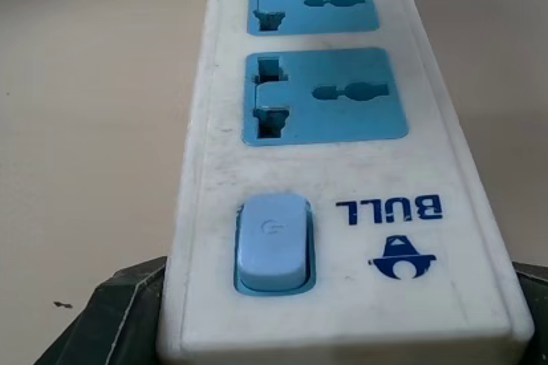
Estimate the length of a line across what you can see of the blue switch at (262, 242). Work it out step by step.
Actual span: about 1.0 cm
Endpoints: (238, 242), (308, 242)
Span in pixels = 308 - 238 = 70 px
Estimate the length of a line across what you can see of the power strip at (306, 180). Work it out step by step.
Actual span: about 5.5 cm
Endpoints: (176, 229), (459, 124)
Span in pixels = sqrt((459 - 176)^2 + (229 - 124)^2) = 302 px
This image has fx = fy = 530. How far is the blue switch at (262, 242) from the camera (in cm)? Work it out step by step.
Depth = focal length * actual span / span in pixels = 530 * 1.0 / 70 = 7.6 cm
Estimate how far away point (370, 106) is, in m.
0.10
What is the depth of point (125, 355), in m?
0.07
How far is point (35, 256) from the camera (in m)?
0.12
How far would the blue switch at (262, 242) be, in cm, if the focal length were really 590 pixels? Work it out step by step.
Depth = focal length * actual span / span in pixels = 590 * 1.0 / 70 = 8.4 cm
